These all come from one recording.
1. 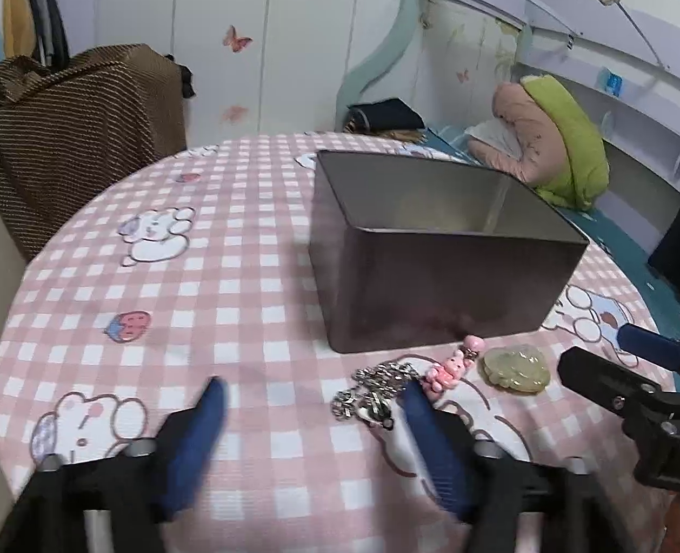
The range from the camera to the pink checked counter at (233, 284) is 19 centimetres.
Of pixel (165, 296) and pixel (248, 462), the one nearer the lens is pixel (248, 462).
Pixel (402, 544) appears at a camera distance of 9 centimetres.
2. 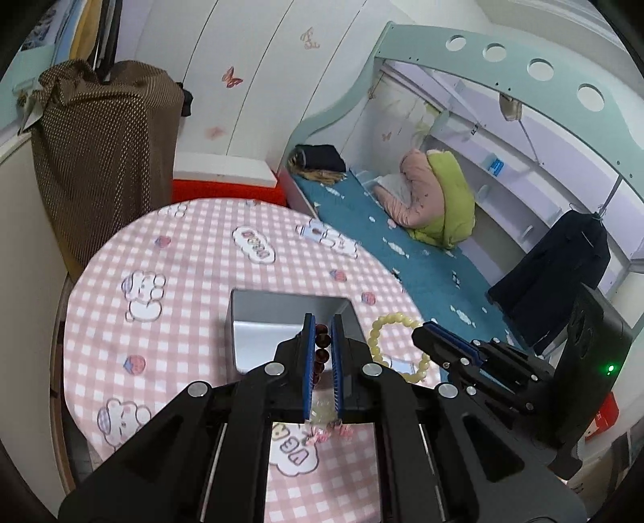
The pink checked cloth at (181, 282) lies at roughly 29 centimetres from the camera.
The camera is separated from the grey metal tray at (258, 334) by 29 centimetres.
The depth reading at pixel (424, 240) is 146 centimetres.
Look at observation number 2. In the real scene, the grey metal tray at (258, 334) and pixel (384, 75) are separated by 178 centimetres, point to point.
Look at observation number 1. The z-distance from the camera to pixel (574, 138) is 109 centimetres.
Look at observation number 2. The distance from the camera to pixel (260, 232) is 44 centimetres.
